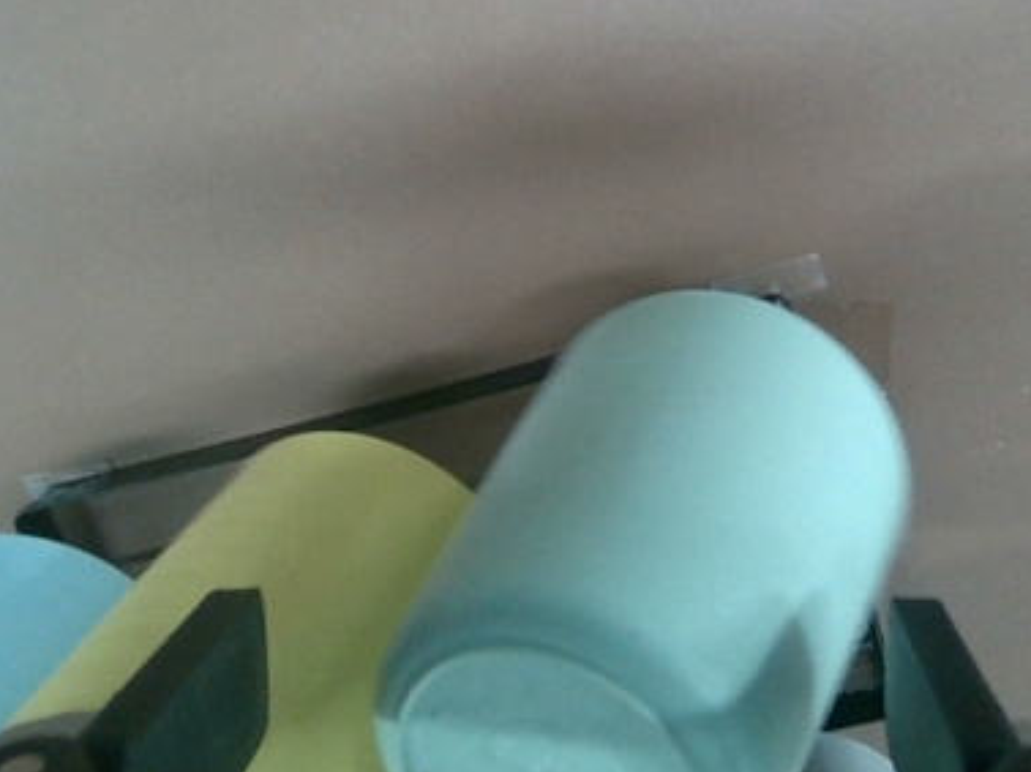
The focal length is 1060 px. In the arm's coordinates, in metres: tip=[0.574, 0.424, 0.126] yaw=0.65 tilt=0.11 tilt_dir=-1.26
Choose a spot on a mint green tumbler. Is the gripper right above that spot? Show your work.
Mint green tumbler: at (653, 587)
Going straight down, the gripper lands at: (586, 620)
Gap right in the picture ≈ 0.011 m
Gap up in the picture ≈ 0.018 m
Picture right, in the arm's axes = (cos(yaw), sin(yaw)) = (cos(0.65), sin(0.65)) = (0.796, 0.605)
Picture up, in the arm's axes = (-sin(yaw), cos(yaw)) = (-0.605, 0.796)
Move = gap right × picture right + gap up × picture up = 0.011 × (0.796, 0.605) + 0.018 × (-0.605, 0.796) = (-0.002, 0.021) m
New position = tip + move = (0.574, 0.424) + (-0.002, 0.021) = (0.572, 0.445) m
Length of the move = √((-0.002)² + 0.021²) = 0.021 m
Lined up (within 0.02 m)? 0.021 ≥ 0.02, so no
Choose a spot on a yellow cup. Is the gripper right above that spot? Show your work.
Yellow cup: at (293, 587)
Going straight down, the gripper lands at: (586, 620)
Gap right in the picture ≈ -0.049 m
Gap up in the picture ≈ 0.001 m
Picture right, in the arm's axes = (cos(yaw), sin(yaw)) = (cos(0.65), sin(0.65)) = (0.796, 0.605)
Picture up, in the arm's axes = (-sin(yaw), cos(yaw)) = (-0.605, 0.796)
Move = gap right × picture right + gap up × picture up = -0.049 × (0.796, 0.605) + 0.001 × (-0.605, 0.796) = (-0.040, -0.029) m
New position = tip + move = (0.574, 0.424) + (-0.040, -0.029) = (0.534, 0.395) m
Length of the move = √((-0.040)² + (-0.029)²) = 0.049 m
Lined up (within 0.02 m)? 0.049 ≥ 0.02, so no
